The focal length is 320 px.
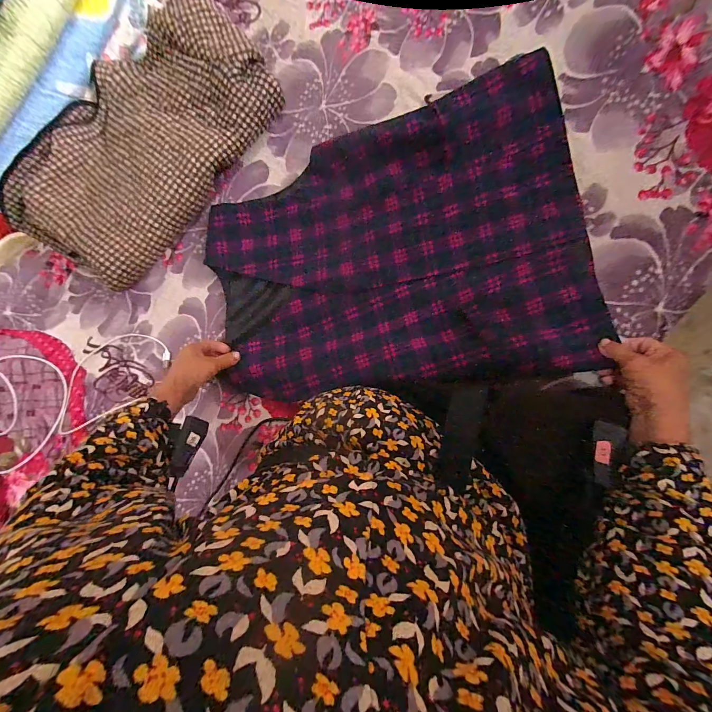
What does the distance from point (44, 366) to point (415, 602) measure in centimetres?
78.7

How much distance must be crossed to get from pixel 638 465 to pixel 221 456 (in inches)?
22.12

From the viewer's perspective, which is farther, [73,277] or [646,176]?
[73,277]

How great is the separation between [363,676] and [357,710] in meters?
0.011

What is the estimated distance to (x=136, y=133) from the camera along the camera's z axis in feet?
1.776

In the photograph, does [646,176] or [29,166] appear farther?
[29,166]

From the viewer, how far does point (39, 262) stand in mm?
655

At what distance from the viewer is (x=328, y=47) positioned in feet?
1.805

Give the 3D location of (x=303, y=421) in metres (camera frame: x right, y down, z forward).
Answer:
(-0.060, 0.075, 0.372)

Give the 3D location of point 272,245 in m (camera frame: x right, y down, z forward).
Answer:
(-0.145, -0.191, 0.561)

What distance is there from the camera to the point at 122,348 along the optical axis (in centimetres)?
61.5

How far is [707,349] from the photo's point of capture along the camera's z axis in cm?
75.9

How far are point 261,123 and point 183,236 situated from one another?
0.239 m

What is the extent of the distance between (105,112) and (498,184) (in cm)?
68.8

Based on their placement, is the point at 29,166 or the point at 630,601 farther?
the point at 29,166

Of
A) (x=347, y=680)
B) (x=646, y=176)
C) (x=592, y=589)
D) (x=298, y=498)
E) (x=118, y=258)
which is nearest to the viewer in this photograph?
(x=347, y=680)

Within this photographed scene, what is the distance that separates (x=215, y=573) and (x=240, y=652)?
0.107 ft

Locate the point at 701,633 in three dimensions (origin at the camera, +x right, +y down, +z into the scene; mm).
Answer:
(249, 200, 234)

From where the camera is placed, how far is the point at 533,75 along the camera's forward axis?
0.435 meters

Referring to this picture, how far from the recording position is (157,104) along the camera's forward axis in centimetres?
54.3

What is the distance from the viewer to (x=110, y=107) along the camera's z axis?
57.0 centimetres

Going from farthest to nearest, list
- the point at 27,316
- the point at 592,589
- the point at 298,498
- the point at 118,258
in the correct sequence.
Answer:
the point at 27,316, the point at 118,258, the point at 592,589, the point at 298,498

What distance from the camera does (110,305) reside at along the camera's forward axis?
0.626 meters
